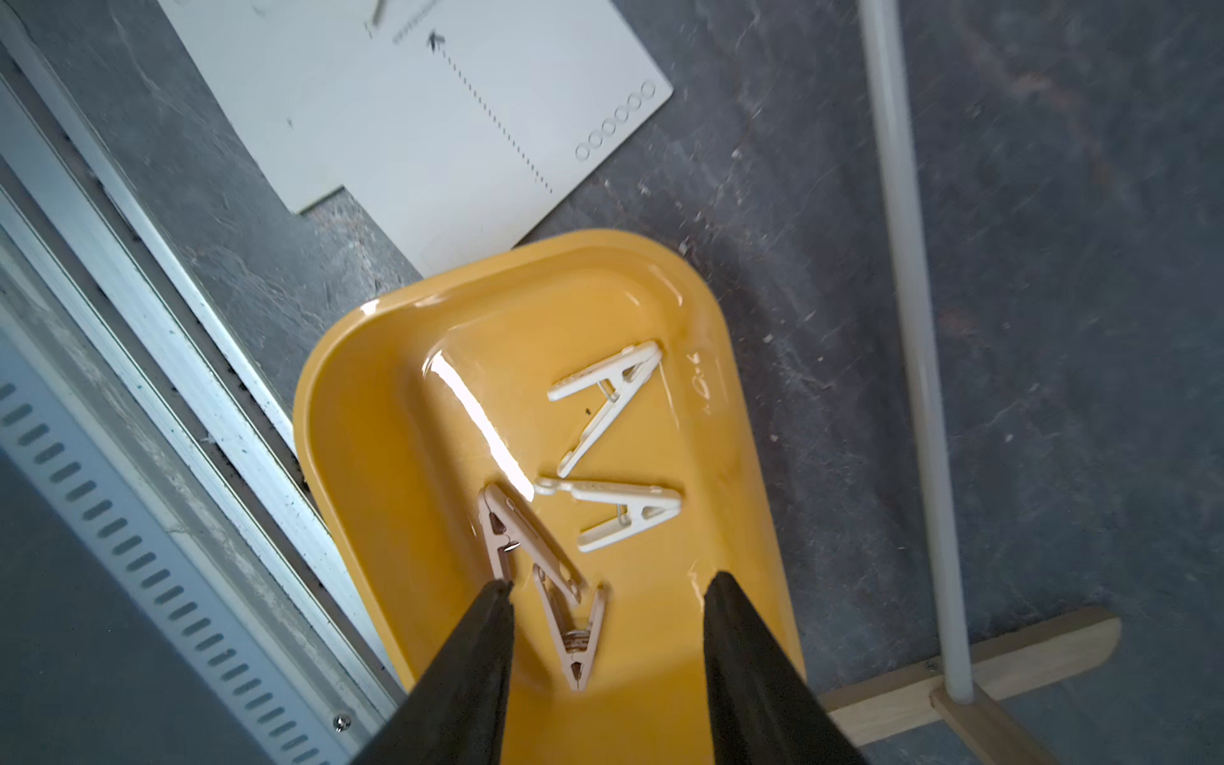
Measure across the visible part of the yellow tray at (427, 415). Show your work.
Real size ≈ 16.5 cm
Edges: (349, 570), (759, 467)
Apparent size = √((759 - 349)² + (570 - 467)²) = 423 px
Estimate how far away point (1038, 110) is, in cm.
21.4
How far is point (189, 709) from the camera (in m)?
0.251
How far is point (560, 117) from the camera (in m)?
0.200
